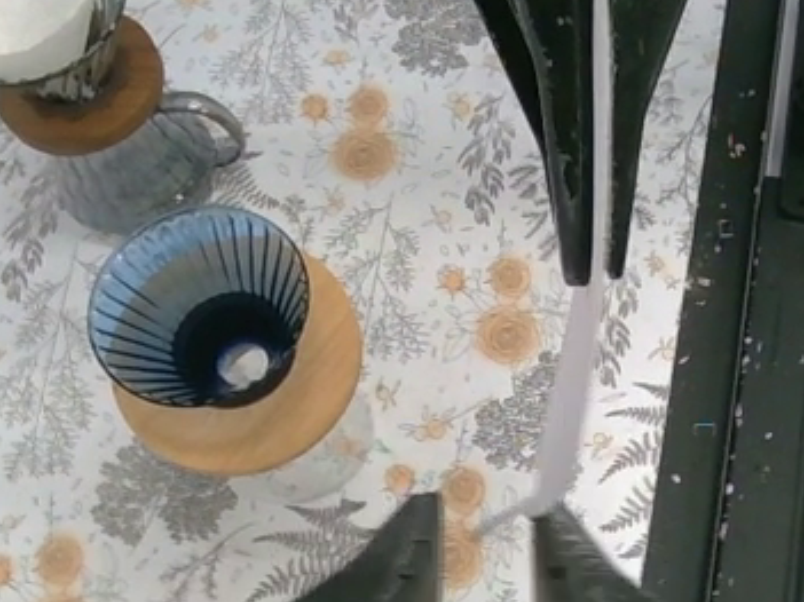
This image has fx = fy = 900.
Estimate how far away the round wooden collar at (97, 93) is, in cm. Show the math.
Real size: about 9.5 cm
Endpoints: (18, 138), (159, 58)
Apparent size = sqrt((159 - 18)^2 + (138 - 58)^2) = 162 px
Distance from the camera = focal length * real size / apparent size = 900 * 9.5 / 162 = 52.8 cm
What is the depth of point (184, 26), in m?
0.67
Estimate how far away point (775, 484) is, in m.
0.54
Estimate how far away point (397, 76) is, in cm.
65.2
